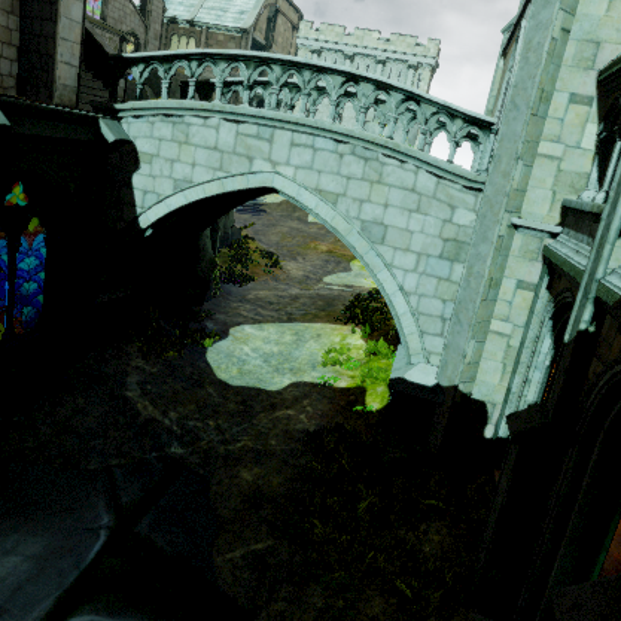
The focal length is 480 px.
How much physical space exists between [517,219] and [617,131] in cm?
225

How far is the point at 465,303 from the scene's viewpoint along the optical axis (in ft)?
31.5

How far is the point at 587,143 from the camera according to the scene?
8409 mm

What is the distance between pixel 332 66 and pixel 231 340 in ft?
29.1

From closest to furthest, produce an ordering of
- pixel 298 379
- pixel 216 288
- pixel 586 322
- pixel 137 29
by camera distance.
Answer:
pixel 586 322, pixel 298 379, pixel 216 288, pixel 137 29

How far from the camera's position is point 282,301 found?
64.6ft

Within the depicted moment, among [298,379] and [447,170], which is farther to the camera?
[298,379]

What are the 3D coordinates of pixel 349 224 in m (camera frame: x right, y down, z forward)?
(0.86, -1.91, 10.24)

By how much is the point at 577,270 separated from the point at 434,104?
465 cm

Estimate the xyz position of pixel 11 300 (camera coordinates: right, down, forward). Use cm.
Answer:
(-636, -28, 1055)

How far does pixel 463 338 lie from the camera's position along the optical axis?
9.67 meters

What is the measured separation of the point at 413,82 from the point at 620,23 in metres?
39.5

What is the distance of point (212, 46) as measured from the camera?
44916mm

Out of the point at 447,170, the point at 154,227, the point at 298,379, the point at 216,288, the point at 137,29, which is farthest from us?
the point at 137,29

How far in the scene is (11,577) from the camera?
7460 mm

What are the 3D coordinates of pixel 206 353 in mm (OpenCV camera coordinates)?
(-3010, 1194, 14289)

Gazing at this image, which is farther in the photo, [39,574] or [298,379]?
[298,379]

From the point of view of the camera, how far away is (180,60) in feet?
34.5

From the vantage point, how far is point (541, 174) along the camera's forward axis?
877 centimetres

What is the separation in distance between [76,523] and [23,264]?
429 inches

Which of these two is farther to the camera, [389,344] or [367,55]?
[367,55]

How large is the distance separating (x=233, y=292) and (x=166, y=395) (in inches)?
345

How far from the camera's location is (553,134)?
852 centimetres
